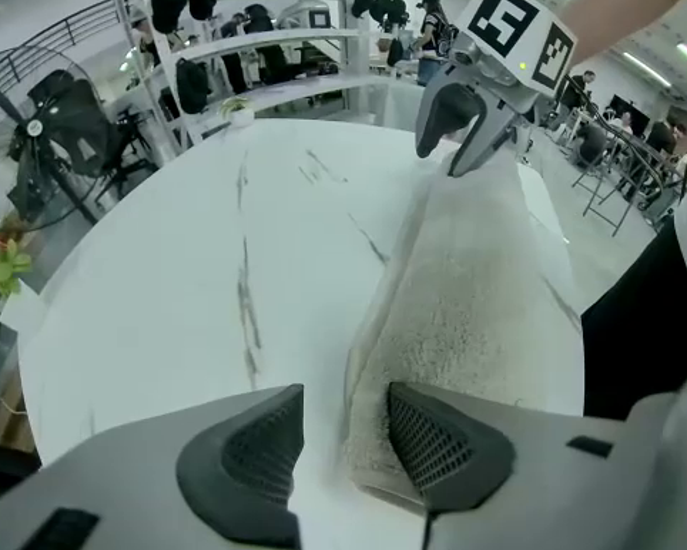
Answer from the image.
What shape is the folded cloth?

It is a long, narrow strip, roughly rectangular.

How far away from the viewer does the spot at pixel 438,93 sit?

186 millimeters

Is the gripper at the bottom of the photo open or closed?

The gripper is open, with a gap between its two fingers.

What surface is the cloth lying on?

A white tabletop with dark marble-like veins

